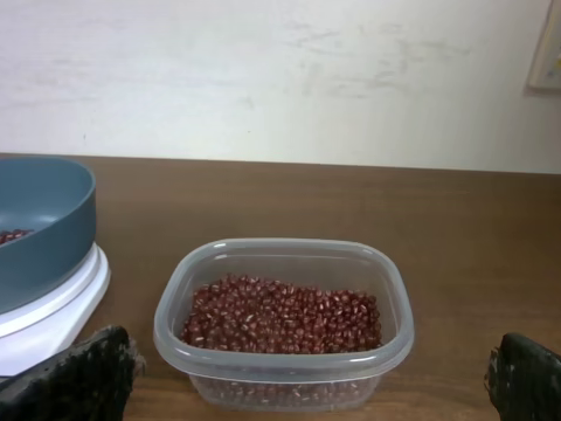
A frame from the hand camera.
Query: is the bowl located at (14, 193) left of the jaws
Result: Yep
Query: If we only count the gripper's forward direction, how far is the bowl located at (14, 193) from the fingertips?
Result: 252 millimeters
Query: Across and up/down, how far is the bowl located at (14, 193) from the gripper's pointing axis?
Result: Left by 285 millimeters, down by 61 millimeters
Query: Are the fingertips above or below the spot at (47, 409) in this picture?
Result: Above
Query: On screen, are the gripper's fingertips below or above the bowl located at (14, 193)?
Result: Below
